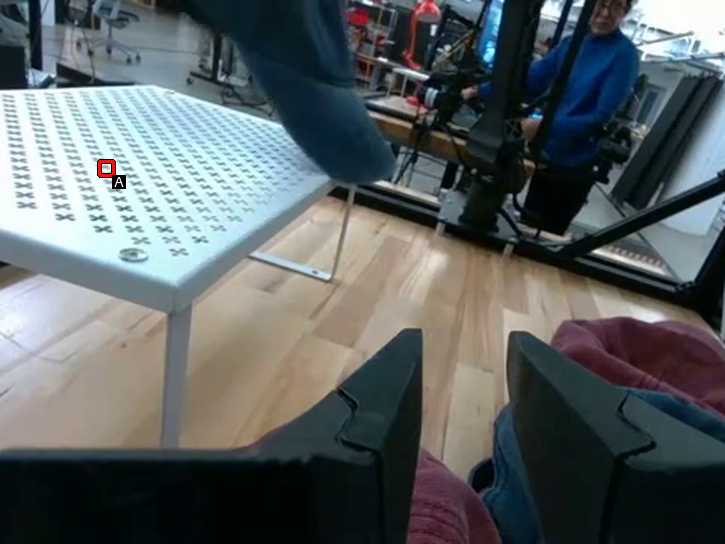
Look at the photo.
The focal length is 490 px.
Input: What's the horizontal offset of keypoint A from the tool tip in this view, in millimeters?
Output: 175 left
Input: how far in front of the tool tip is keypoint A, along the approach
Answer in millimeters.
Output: 158
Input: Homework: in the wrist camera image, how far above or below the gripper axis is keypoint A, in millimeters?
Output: 23 up
